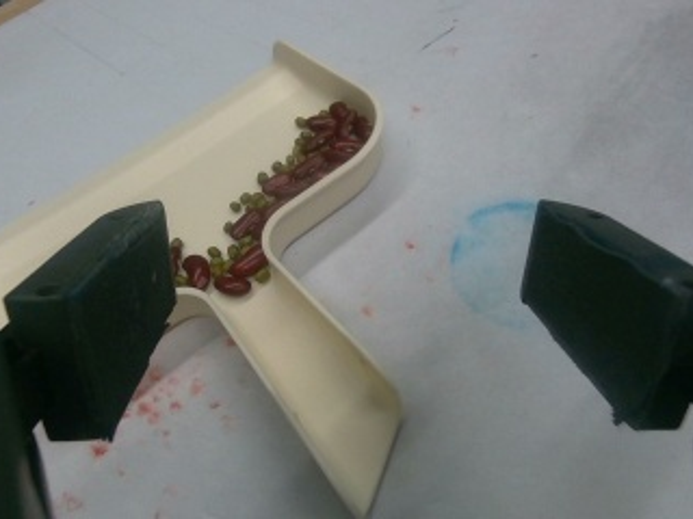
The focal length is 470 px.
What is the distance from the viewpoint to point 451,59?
22.0 cm

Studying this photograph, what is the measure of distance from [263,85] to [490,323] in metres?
0.162

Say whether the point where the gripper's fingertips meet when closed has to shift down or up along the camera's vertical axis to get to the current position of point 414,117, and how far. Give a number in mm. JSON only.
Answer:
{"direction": "up", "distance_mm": 56}

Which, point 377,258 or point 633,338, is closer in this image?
point 633,338

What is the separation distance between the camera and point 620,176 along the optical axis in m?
0.169

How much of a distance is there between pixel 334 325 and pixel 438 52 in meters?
0.150

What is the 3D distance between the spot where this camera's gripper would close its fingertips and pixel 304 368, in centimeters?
5.5

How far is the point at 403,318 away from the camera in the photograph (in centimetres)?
15.0

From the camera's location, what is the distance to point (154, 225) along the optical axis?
9.4 centimetres

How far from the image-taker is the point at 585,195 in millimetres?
166

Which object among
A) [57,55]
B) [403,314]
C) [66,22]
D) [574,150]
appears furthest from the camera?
[66,22]

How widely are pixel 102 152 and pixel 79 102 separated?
0.054 metres

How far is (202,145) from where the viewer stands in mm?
214

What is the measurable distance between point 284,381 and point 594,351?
9.0 cm

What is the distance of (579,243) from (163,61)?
0.253 metres

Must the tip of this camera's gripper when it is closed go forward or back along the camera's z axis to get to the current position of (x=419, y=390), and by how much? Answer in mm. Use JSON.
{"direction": "forward", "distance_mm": 29}

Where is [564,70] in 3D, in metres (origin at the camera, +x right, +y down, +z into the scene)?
(0.093, -0.081, 0.204)

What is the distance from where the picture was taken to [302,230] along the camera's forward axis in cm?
17.3

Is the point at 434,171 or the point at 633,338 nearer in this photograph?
the point at 633,338

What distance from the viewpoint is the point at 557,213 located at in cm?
9.2

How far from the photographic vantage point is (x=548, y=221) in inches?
3.65

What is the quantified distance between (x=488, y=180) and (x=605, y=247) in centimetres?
10.0

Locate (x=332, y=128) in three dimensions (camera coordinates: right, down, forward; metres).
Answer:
(-0.006, -0.055, 0.197)

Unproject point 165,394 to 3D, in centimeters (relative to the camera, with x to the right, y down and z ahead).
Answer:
(-5.8, 4.3, 14.7)

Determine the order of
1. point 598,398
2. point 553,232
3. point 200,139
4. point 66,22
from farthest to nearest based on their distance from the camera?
point 66,22 → point 200,139 → point 598,398 → point 553,232

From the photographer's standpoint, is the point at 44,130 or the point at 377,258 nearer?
the point at 377,258

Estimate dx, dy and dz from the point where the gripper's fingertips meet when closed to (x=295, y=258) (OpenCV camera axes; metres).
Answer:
(-0.018, 0.004, 0.062)
